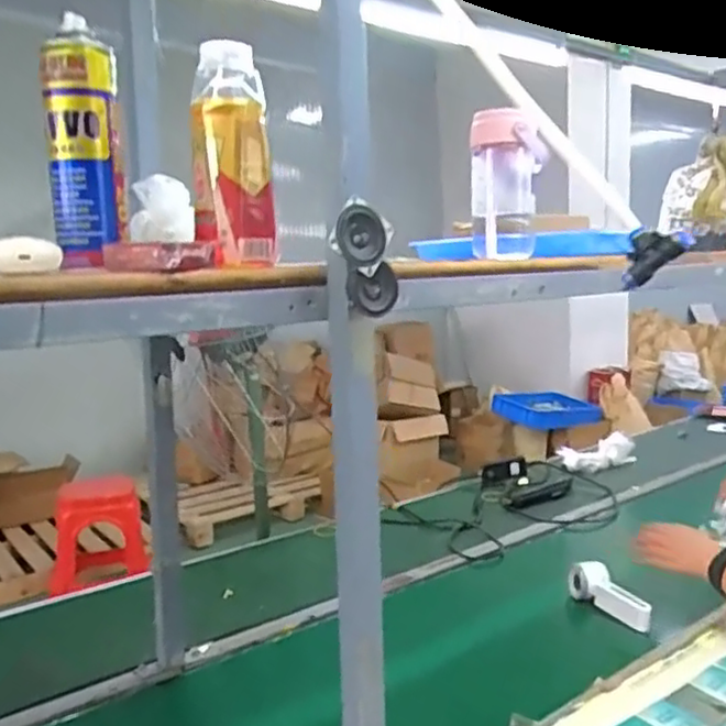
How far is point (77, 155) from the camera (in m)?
0.63
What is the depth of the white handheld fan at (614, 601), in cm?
118.8
